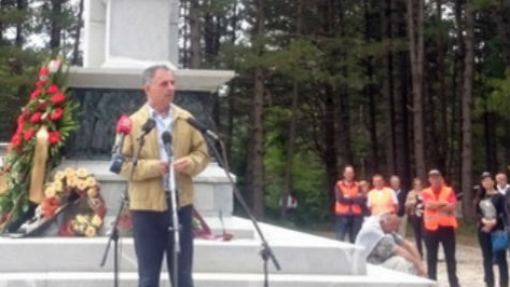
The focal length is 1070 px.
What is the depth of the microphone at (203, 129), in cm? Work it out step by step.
Edge pixels: (190, 117), (218, 141)
True size across the line of sight: about 19.9 cm
Size in pixels = sqrt((218 - 190)^2 + (141 - 117)^2) = 37 px
Distance from the camera = focal length * true size / size in pixels = 1070 * 19.9 / 37 = 575.5 cm
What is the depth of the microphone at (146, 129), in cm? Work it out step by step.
Edge pixels: (154, 119), (139, 137)
True size across the line of sight: about 12.4 cm
Size in pixels = sqrt((154 - 139)^2 + (137 - 119)^2) = 23 px
Distance from the camera = focal length * true size / size in pixels = 1070 * 12.4 / 23 = 576.9 cm
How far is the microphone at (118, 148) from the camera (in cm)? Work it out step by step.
Edge pixels: (126, 115), (113, 173)
True size across the line of sight: about 32.1 cm
Size in pixels = sqrt((126 - 113)^2 + (173 - 115)^2) = 59 px
Distance from the camera = focal length * true size / size in pixels = 1070 * 32.1 / 59 = 582.2 cm
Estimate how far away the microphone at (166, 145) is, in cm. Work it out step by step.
Edge pixels: (166, 130), (168, 157)
True size across the line of sight: about 14.3 cm
Size in pixels = sqrt((168 - 166)^2 + (157 - 130)^2) = 27 px
Distance from the camera = focal length * true size / size in pixels = 1070 * 14.3 / 27 = 566.7 cm
